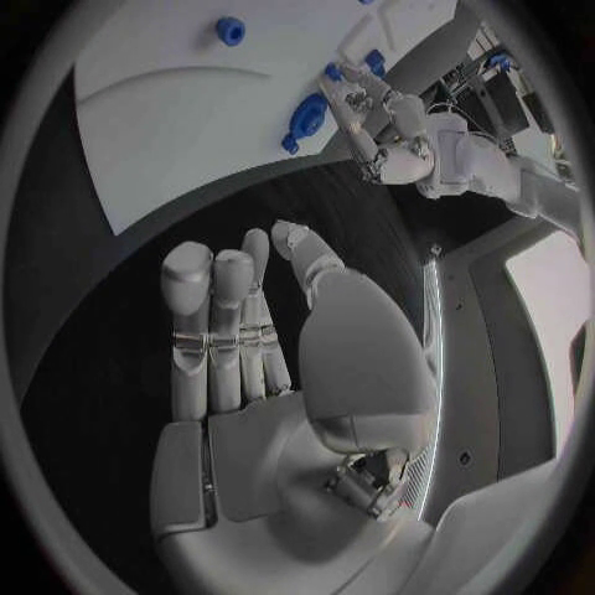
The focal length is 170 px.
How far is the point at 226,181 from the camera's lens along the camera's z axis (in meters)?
0.216

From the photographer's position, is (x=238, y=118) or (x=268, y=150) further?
(x=268, y=150)

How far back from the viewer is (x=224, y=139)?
0.129 metres

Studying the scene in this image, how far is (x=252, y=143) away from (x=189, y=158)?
0.082 m

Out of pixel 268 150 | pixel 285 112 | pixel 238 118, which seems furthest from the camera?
pixel 268 150

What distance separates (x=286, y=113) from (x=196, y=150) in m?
0.115

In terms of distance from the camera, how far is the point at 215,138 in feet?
0.390

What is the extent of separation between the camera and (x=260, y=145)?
179 millimetres

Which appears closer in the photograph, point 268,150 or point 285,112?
point 285,112

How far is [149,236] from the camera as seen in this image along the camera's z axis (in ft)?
0.491

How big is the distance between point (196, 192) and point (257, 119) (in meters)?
0.110

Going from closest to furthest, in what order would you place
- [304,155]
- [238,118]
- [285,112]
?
[238,118] → [285,112] → [304,155]

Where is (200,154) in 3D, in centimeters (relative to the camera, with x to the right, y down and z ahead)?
(-8.9, -10.9, 12.1)

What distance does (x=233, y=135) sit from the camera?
13.3 cm

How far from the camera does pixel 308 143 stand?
260 millimetres

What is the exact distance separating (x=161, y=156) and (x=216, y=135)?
53 millimetres

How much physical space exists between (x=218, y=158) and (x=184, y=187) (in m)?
0.045

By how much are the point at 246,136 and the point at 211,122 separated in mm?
54

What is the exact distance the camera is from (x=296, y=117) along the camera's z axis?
16.3 centimetres

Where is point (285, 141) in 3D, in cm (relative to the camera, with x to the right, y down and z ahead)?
(-1.2, -17.9, 20.0)

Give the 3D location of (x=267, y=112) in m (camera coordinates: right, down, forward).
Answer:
(-0.029, -0.158, 0.134)

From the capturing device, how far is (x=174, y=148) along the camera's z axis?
0.093m
